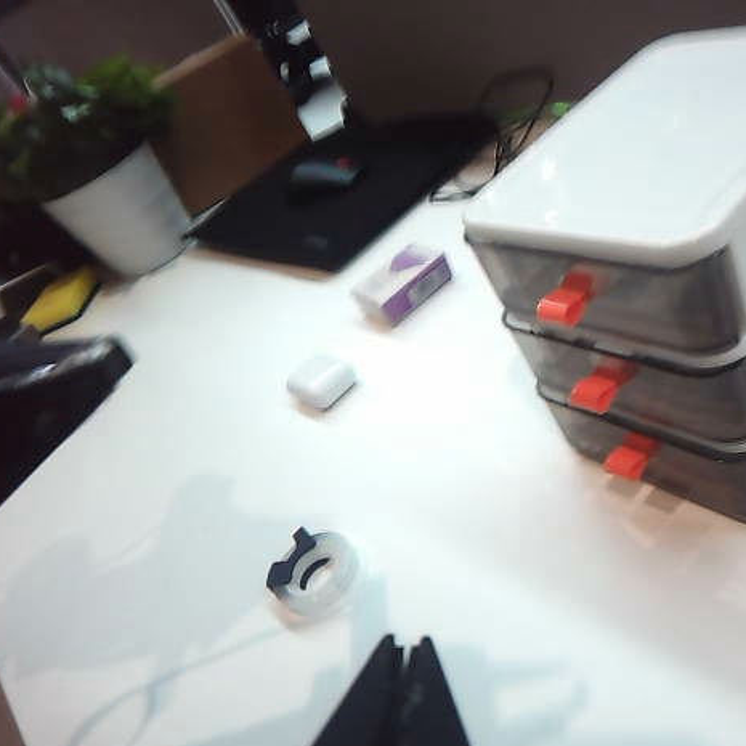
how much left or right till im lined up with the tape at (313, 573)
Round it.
4 inches left

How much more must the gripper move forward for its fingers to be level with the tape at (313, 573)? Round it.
roughly 9 inches

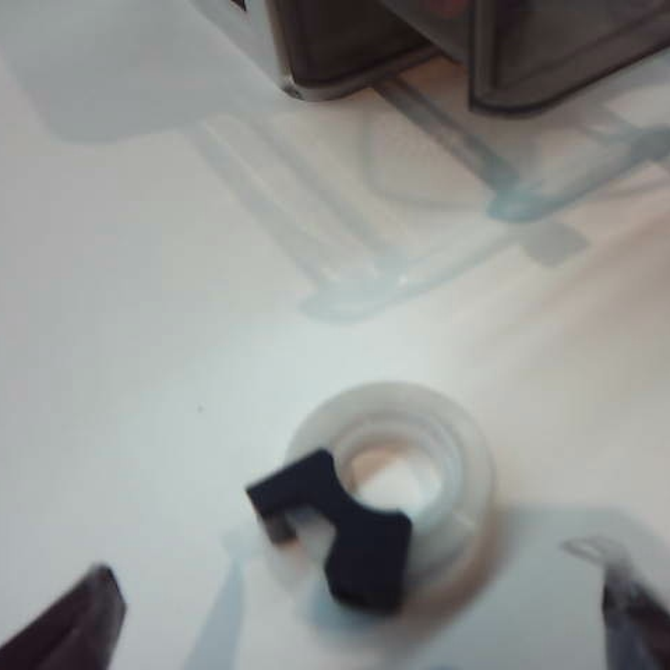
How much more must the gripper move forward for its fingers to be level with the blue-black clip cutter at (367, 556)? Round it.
roughly 1 inch

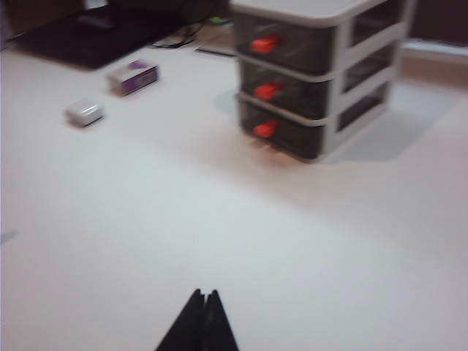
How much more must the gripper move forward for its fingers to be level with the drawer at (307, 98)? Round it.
roughly 11 inches

